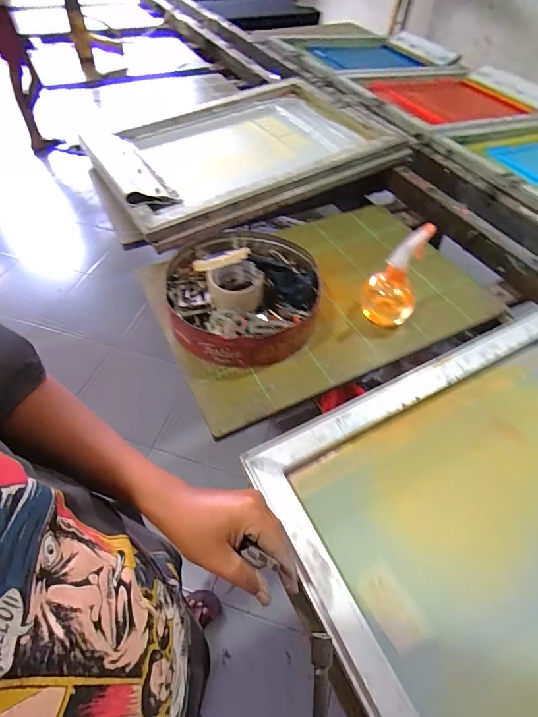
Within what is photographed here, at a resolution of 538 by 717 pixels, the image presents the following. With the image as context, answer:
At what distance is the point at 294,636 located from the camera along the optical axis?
1.132 meters

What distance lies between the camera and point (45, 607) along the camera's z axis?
0.237 m

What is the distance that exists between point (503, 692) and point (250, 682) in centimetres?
94.9

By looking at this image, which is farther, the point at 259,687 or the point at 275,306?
the point at 259,687

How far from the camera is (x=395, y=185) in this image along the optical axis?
1005mm

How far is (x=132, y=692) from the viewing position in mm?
264

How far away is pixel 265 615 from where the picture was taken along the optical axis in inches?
46.31

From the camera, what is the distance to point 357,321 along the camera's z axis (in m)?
0.700

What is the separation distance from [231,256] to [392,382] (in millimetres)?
321

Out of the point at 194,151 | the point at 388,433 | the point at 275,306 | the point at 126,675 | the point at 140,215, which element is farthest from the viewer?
the point at 194,151

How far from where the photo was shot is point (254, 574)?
0.332 m

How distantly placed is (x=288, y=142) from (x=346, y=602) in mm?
1000

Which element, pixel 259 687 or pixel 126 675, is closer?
pixel 126 675

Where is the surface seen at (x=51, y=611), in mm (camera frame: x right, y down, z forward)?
(-132, 153, 238)

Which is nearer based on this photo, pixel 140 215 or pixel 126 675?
pixel 126 675

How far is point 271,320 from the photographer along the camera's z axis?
0.631 metres

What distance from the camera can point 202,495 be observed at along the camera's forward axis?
1.189 ft

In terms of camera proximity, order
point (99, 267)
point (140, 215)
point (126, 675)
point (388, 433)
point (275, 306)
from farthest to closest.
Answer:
point (99, 267) → point (140, 215) → point (275, 306) → point (388, 433) → point (126, 675)

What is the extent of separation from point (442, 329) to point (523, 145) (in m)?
0.838

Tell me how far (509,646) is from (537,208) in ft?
2.742

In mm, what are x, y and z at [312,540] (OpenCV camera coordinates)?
(50, 208, 448)

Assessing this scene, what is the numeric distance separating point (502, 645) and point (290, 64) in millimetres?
1699

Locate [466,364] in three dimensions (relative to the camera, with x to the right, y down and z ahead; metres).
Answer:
(0.294, 0.009, 0.585)
